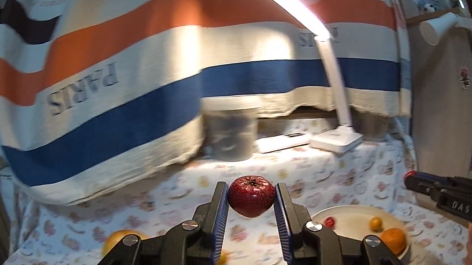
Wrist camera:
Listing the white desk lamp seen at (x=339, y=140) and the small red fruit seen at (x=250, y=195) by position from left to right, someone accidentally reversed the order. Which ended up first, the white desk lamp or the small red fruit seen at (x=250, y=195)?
the white desk lamp
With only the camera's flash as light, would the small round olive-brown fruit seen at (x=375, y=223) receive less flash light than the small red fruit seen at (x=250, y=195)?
yes
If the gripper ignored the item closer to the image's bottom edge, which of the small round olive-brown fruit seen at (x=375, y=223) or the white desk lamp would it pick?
the white desk lamp
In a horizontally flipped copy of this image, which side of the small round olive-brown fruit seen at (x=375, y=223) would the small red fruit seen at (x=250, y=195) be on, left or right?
right
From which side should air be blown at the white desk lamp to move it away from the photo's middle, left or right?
left
